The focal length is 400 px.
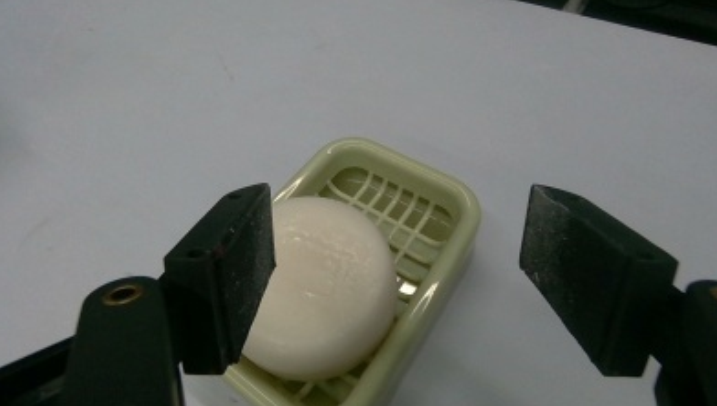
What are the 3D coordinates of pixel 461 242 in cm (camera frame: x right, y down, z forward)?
(4.3, 1.6, 16.3)

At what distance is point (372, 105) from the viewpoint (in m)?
0.260

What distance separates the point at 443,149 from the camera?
0.234m

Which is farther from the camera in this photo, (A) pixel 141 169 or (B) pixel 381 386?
(A) pixel 141 169

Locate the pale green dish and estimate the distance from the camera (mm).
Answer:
[449, 218], 184 mm

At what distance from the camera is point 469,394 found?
0.160m

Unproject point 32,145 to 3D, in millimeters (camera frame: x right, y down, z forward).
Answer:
(-216, -38, 264)

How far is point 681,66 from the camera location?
0.843 feet

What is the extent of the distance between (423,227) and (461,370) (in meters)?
0.063

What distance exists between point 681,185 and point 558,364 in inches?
4.91

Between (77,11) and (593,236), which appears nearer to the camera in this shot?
(593,236)

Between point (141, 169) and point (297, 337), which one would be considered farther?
point (141, 169)

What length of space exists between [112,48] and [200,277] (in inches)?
13.17

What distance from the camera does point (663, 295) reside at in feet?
0.220

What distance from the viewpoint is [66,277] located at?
206mm

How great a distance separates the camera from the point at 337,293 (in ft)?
0.439

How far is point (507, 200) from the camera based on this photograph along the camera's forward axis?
0.689ft

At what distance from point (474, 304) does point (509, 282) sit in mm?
20
